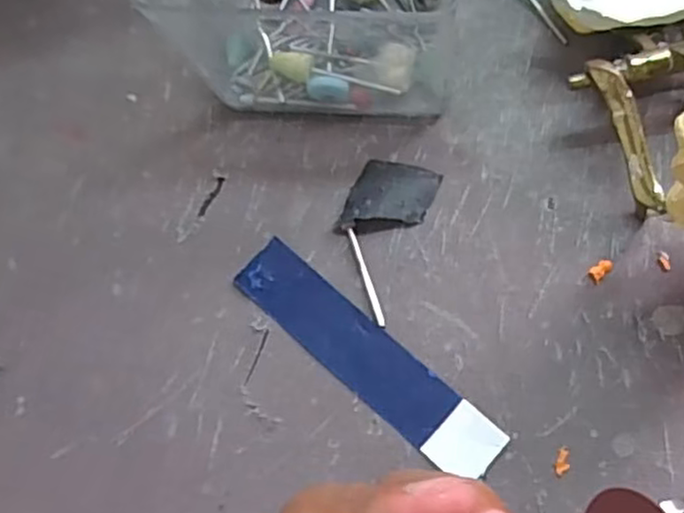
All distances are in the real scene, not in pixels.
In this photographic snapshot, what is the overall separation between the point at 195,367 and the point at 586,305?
0.421 ft

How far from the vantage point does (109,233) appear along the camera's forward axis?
0.863 ft

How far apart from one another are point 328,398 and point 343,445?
16mm

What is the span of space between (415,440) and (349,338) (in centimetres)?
3.9

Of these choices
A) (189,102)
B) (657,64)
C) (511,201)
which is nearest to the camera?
(657,64)

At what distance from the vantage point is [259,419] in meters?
0.227

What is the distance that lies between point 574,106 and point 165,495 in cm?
18.9

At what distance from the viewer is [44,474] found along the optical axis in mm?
235

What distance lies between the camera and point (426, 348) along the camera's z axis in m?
0.226

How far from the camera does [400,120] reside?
25.9 centimetres

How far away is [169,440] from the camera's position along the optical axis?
23.1 cm

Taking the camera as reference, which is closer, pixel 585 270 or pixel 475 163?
pixel 585 270

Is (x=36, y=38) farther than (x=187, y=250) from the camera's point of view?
Yes

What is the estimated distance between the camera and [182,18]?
0.240 meters

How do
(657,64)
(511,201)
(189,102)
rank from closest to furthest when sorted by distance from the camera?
(657,64)
(511,201)
(189,102)

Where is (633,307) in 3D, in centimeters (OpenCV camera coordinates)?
(9.5, 1.7, 21.7)

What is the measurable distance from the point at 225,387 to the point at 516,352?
0.093 metres

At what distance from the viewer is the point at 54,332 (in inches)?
9.95

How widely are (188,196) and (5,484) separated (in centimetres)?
10.6

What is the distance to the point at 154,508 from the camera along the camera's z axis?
225 mm

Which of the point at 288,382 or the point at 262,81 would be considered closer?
the point at 288,382

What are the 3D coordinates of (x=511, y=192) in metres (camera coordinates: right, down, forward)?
(0.060, -0.023, 0.240)

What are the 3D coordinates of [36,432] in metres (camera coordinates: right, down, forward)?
(-0.093, 0.055, 0.240)
